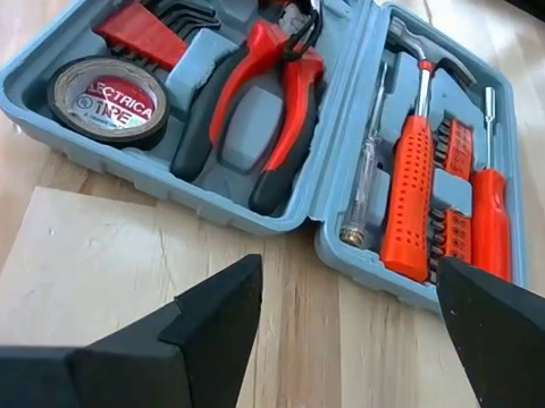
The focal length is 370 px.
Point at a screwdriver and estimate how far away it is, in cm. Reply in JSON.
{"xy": [489, 220], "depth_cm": 21.0}
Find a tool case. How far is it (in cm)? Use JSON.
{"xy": [351, 47], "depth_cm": 22.7}
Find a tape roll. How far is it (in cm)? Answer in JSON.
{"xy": [106, 96], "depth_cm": 15.4}
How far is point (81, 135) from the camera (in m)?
0.142
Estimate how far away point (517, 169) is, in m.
0.246
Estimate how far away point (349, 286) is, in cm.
18.0
